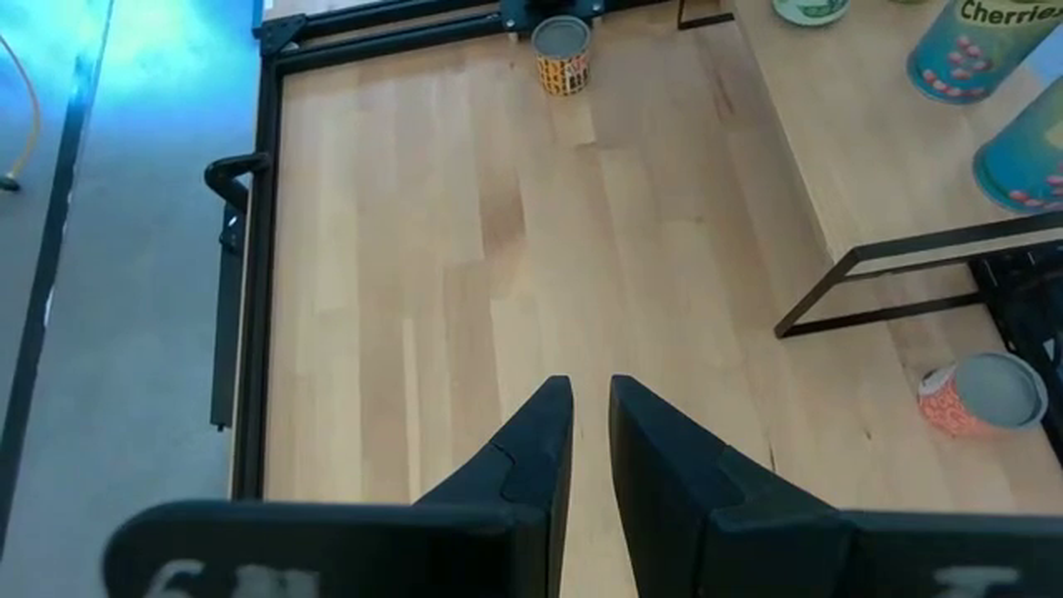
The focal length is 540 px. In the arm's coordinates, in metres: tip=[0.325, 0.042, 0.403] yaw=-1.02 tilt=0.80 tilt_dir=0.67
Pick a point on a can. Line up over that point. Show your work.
Can: at (975, 44)
Going straight down, the gripper lands at: (603, 522)
Offset right in the picture ≈ 0.274 m
Offset up in the picture ≈ 0.294 m
Picture right, in the arm's axes = (cos(yaw), sin(yaw)) = (cos(-1.02), sin(-1.02)) = (0.523, -0.852)
Picture up, in the arm's axes = (-sin(yaw), cos(yaw)) = (0.852, 0.523)
Move = offset right × picture right + offset up × picture up = 0.274 × (0.523, -0.852) + 0.294 × (0.852, 0.523) = (0.394, -0.080) m
Goal = tip + move = (0.325, 0.042) + (0.394, -0.080) = (0.719, -0.038) m
Length of the move = √(0.394² + (-0.080)²) = 0.402 m
Lined up to begin with (within 0.02 m)? 0.402 ≥ 0.02, so no
